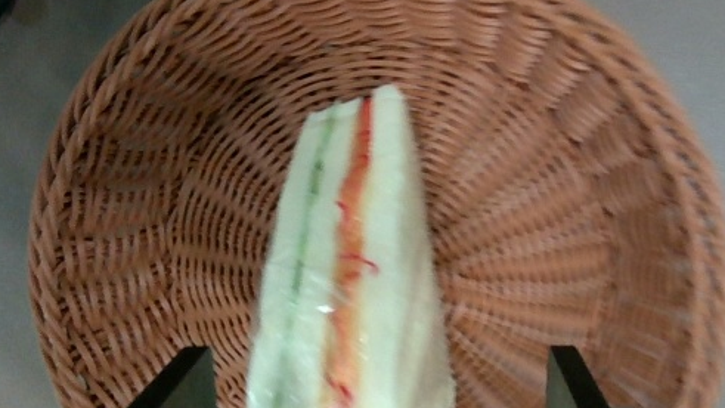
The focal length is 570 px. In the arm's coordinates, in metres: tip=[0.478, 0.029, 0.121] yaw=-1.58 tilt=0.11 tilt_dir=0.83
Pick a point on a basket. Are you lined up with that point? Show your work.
Basket: pixel (578, 221)
Where the gripper would land: (425, 311)
Offset right in the picture ≈ 0.064 m
Offset up in the picture ≈ 0.025 m
Picture right, in the arm's axes = (cos(yaw), sin(yaw)) = (cos(-1.58), sin(-1.58)) = (-0.009, -1.000)
Picture up, in the arm's axes = (-sin(yaw), cos(yaw)) = (1.000, -0.009)
Move = offset right × picture right + offset up × picture up = 0.064 × (-0.009, -1.000) + 0.025 × (1.000, -0.009) = (0.024, -0.064) m
Target = tip + move = (0.478, 0.029) + (0.024, -0.064) = (0.502, -0.035) m
Distance to move = √(0.024² + (-0.064)²) = 0.068 m
Lined up (within 0.02 m)? 0.068 ≥ 0.02, so no
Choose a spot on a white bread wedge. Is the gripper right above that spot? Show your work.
White bread wedge: pixel (350, 380)
Where the gripper would land: (425, 311)
Offset right in the picture ≈ -0.019 m
Offset up in the picture ≈ -0.009 m
Picture right, in the arm's axes = (cos(yaw), sin(yaw)) = (cos(-1.58), sin(-1.58)) = (-0.009, -1.000)
Picture up, in the arm's axes = (-sin(yaw), cos(yaw)) = (1.000, -0.009)
Move = offset right × picture right + offset up × picture up = -0.019 × (-0.009, -1.000) + (-0.009) × (1.000, -0.009) = (-0.009, 0.019) m
Target = tip + move = (0.478, 0.029) + (-0.009, 0.019) = (0.469, 0.048) m
Distance to move = √((-0.009)² + 0.019²) = 0.021 m
Lined up (within 0.02 m)? 0.021 ≥ 0.02, so no
